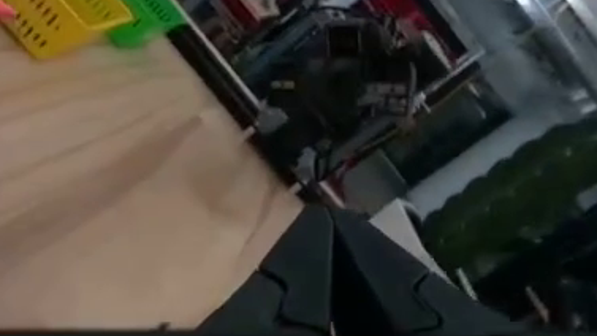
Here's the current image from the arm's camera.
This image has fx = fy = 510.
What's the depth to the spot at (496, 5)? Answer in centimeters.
442.6 cm
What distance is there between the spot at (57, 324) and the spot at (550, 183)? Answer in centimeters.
42.3 cm
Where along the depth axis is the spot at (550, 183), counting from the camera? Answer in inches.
18.9 in
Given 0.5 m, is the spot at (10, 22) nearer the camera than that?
Yes
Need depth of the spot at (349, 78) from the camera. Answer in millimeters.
574 mm
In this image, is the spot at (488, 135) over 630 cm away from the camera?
No
